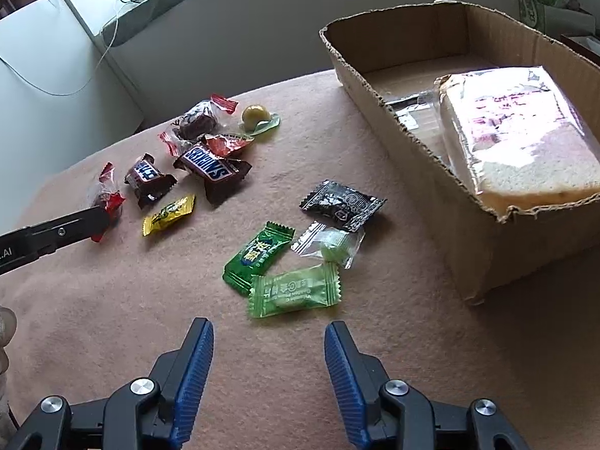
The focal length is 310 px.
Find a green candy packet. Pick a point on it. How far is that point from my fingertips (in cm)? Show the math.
Where the fingertips would meet: pixel (268, 334), depth: about 12.9 cm
Green candy packet: pixel (273, 238), depth: about 18.8 cm
Ahead = object depth - fingertip depth = 18.8 - 12.9 = 5.9 cm
Right of the fingertips: about 0.4 cm
Down from the fingertips: about -4.3 cm
Total distance = sqrt(ahead^2 + right^2 + down^2) = sqrt(5.9^2 + 0.4^2 + (-4.3)^2) = 7.3 cm
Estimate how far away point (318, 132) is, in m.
0.240
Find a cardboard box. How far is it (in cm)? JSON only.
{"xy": [391, 53], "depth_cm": 24.7}
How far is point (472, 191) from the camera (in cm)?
11.9
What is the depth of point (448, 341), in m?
0.115
